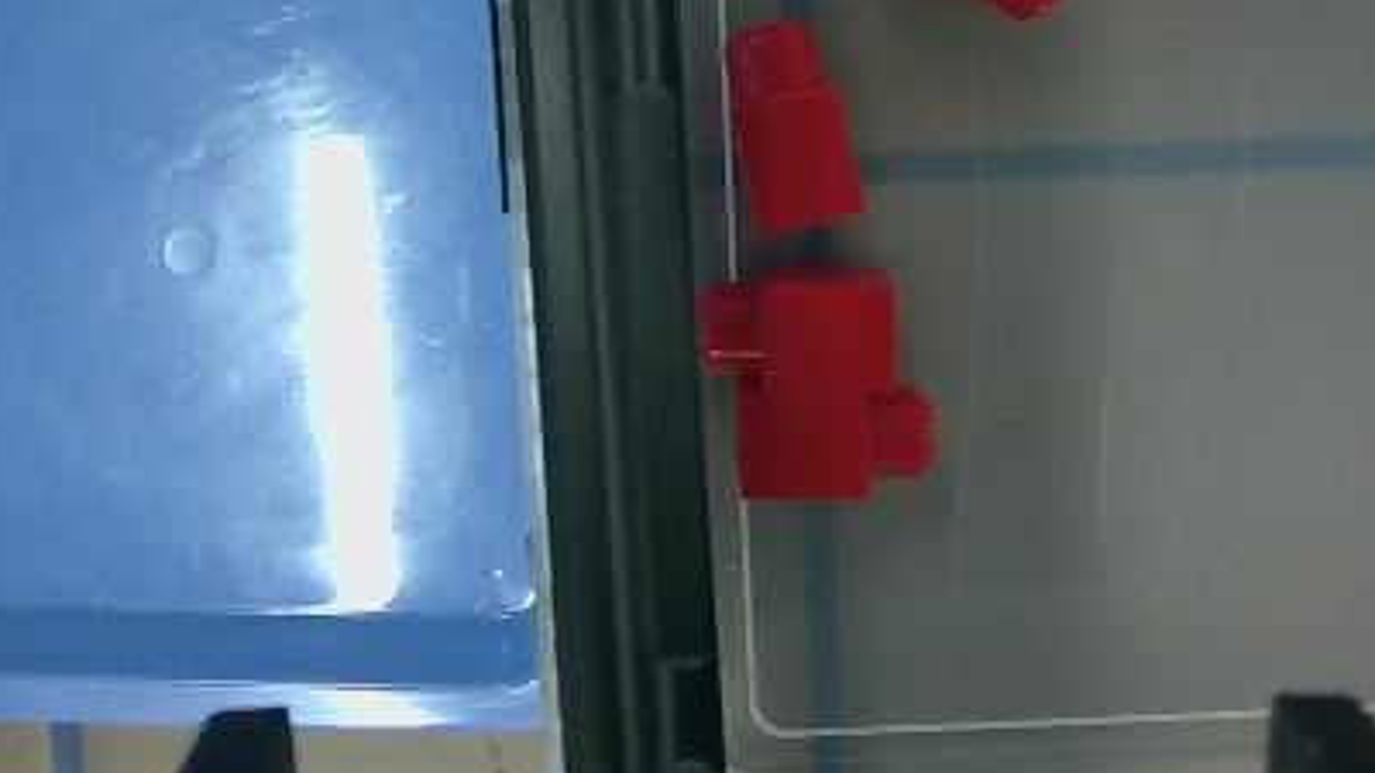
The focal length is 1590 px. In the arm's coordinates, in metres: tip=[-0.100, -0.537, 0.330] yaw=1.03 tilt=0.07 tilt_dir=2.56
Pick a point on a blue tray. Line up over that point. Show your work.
Blue tray: at (115, 372)
Going straight down, the gripper lands at: (716, 414)
Offset right in the picture ≈ -0.179 m
Offset up in the picture ≈ -0.019 m (as if seen from straight overhead; perspective puts the point's pixel above the landing spot)
Picture right, in the arm's axes = (cos(yaw), sin(yaw)) = (cos(1.03), sin(1.03)) = (0.515, 0.857)
Picture up, in the arm's axes = (-sin(yaw), cos(yaw)) = (-0.857, 0.515)
Move = offset right × picture right + offset up × picture up = -0.179 × (0.515, 0.857) + (-0.019) × (-0.857, 0.515) = (-0.076, -0.163) m
New position = tip + move = (-0.100, -0.537) + (-0.076, -0.163) = (-0.176, -0.700) m
Distance to move = √((-0.076)² + (-0.163)²) = 0.180 m
Lined up already (within 0.02 m)? 0.180 ≥ 0.02, so no
